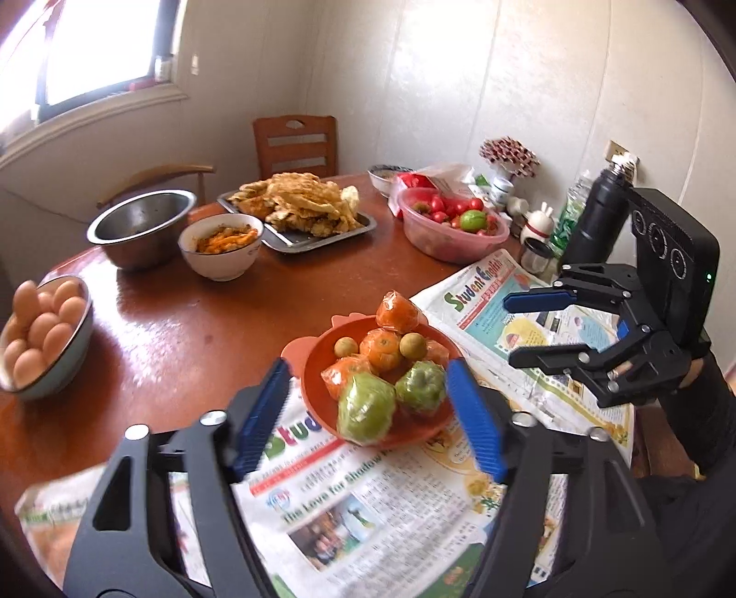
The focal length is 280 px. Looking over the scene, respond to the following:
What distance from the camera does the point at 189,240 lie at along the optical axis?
0.319 meters

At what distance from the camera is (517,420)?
0.241ft

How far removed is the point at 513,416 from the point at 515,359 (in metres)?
0.092

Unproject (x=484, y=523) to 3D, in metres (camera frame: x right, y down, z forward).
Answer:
(0.092, 0.183, 0.156)

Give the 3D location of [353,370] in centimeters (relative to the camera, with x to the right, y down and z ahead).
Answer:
(-1.2, 6.2, 22.3)

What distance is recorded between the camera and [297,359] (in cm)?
23.4

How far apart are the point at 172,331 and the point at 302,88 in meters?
1.362

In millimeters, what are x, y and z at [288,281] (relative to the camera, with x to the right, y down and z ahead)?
(-104, -16, 359)

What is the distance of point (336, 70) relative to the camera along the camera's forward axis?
3.258ft

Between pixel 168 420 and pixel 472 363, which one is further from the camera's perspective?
pixel 472 363

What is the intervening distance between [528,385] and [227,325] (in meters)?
0.346

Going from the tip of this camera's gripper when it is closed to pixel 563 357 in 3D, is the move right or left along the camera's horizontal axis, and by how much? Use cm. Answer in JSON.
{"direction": "right", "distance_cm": 12.1}

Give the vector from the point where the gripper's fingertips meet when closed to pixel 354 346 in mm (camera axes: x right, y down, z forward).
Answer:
(-13, 13, 128)

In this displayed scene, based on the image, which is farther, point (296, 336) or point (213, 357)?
point (296, 336)

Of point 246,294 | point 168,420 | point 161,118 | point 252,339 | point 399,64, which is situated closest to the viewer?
point 168,420

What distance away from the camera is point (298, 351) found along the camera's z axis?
0.242 meters

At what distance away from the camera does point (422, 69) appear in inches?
31.63

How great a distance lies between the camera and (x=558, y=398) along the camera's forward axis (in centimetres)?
26.5

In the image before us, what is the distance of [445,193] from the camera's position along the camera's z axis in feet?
1.801

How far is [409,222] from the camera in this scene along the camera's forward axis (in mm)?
451

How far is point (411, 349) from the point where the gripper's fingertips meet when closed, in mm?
114

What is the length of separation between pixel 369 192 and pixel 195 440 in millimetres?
677

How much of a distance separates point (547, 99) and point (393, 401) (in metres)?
0.997

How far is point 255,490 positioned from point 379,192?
65.0cm

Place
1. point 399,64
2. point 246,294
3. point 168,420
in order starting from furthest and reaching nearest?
point 399,64 > point 246,294 > point 168,420

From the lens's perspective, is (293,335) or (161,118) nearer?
(293,335)

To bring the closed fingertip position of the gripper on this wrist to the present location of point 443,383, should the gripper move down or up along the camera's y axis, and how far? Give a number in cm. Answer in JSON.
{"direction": "down", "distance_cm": 3.4}
